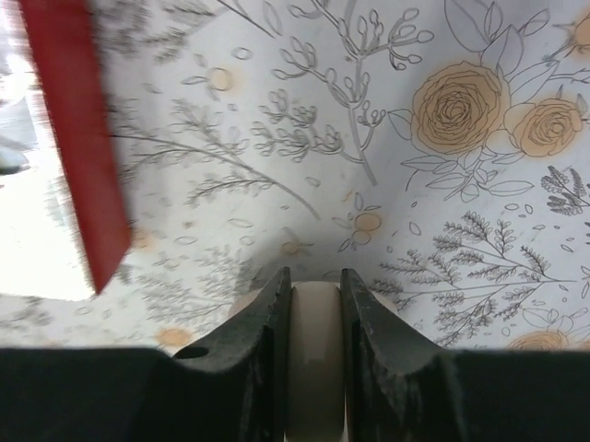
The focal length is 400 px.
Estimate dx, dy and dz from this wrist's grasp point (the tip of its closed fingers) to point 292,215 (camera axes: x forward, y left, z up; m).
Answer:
(0.046, 0.009, 0.023)

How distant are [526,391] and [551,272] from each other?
0.716ft

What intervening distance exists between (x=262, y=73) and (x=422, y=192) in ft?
0.294

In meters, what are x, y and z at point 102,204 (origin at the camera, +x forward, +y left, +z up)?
(0.172, 0.080, 0.007)

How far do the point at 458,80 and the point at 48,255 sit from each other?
17.4 cm

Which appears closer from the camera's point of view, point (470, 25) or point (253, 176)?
point (470, 25)

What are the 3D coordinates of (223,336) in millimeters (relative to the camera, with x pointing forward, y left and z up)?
(82, 14, -24)

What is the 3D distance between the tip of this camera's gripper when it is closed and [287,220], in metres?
0.054

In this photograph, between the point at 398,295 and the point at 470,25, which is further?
the point at 398,295

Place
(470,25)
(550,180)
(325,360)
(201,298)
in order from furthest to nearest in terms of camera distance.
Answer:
(201,298)
(550,180)
(470,25)
(325,360)

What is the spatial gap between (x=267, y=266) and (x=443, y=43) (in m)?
0.135

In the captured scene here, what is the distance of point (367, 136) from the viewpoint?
0.554 ft

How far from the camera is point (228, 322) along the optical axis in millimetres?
92

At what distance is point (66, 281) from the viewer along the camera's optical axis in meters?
0.167

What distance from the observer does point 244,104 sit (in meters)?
0.163

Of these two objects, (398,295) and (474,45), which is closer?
(474,45)

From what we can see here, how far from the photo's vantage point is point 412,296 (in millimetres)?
226

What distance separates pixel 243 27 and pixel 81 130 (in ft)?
0.229

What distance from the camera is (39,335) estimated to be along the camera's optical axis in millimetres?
261

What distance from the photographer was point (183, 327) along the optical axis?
0.250 metres

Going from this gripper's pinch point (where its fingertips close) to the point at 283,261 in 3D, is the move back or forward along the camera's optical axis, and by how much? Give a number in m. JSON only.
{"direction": "forward", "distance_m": 0.064}

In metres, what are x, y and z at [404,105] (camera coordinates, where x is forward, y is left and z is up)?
(0.160, -0.045, 0.047)

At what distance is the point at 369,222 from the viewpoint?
0.641 feet

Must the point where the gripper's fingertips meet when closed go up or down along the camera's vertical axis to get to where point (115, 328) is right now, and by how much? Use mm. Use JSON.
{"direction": "down", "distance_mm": 47}

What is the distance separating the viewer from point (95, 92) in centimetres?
15.7

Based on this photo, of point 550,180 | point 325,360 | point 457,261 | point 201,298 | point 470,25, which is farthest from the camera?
point 201,298

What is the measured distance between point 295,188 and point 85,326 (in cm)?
16.7
